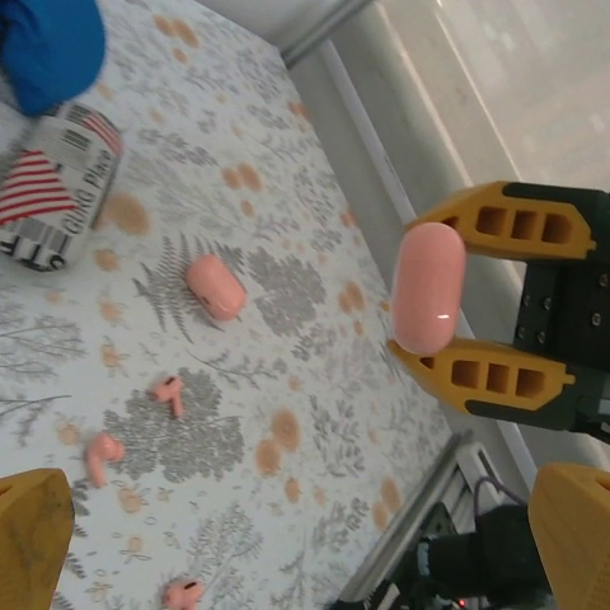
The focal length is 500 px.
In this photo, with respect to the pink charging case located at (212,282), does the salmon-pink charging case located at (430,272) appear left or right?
Right.
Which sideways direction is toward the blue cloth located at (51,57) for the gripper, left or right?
Left.
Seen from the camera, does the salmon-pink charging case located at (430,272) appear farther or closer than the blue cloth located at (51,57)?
Closer.
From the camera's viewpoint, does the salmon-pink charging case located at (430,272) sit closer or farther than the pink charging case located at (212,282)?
Closer.
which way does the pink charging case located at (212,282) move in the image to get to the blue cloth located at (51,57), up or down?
Up.
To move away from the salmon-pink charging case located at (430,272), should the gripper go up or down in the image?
Down.
